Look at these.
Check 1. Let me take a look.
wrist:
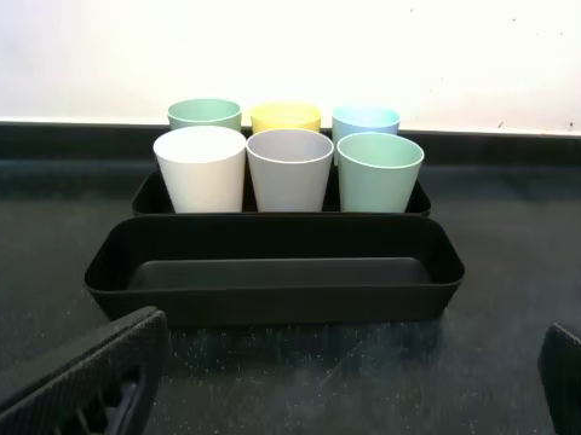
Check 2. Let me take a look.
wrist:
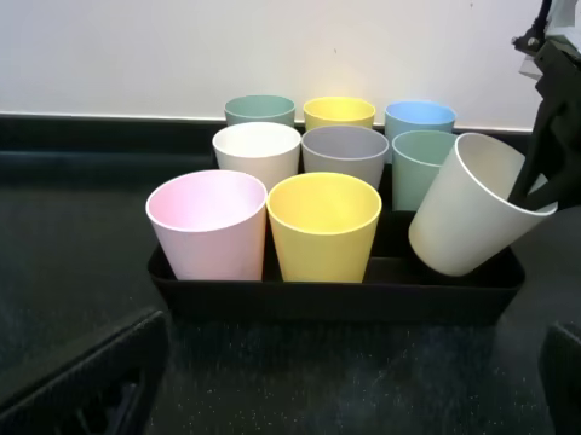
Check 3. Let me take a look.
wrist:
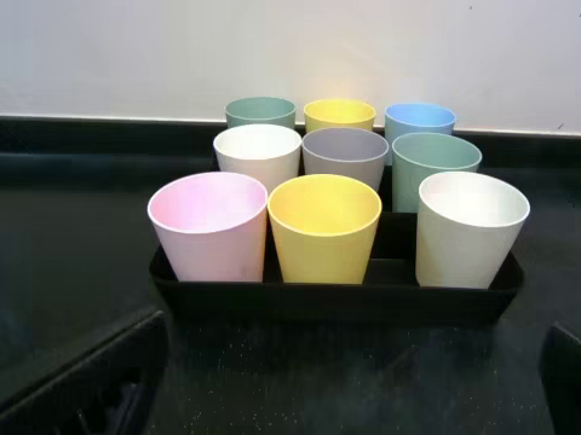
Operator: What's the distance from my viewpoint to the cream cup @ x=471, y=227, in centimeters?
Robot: 23.9 cm.
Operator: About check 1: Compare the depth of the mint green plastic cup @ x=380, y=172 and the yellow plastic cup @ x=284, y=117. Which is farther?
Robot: The yellow plastic cup.
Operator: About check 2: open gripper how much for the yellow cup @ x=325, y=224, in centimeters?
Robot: 6.6 cm.
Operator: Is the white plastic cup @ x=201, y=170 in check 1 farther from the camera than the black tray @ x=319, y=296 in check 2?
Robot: Yep.
